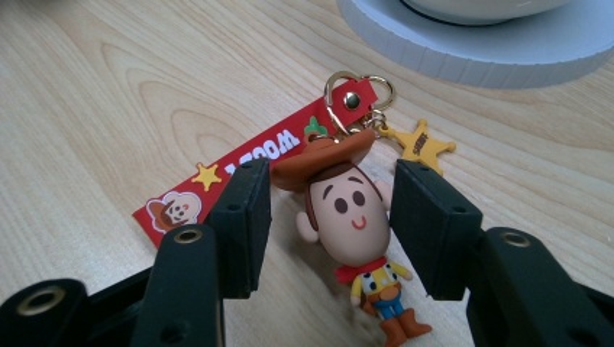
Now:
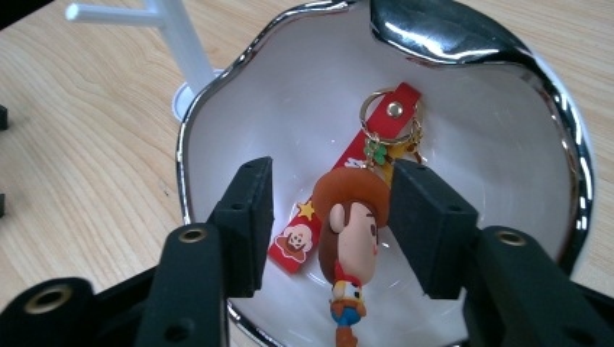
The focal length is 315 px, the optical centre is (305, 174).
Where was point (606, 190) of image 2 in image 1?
out of view
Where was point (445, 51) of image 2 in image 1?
out of view
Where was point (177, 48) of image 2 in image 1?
out of view
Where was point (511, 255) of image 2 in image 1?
on the gripper
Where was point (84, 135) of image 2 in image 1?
out of view
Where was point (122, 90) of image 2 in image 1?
out of view
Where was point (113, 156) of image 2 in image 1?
out of view
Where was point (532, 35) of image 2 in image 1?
out of view
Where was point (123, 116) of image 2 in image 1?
out of view
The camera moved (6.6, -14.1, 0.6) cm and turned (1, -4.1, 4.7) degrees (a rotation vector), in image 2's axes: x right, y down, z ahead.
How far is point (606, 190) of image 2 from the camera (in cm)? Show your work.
Same point in image 1: out of view, so can't triangulate
Depth ≈ 17.3 cm
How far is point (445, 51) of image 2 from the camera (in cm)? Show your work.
Same point in image 1: out of view, so can't triangulate
Depth ≈ 8.2 cm
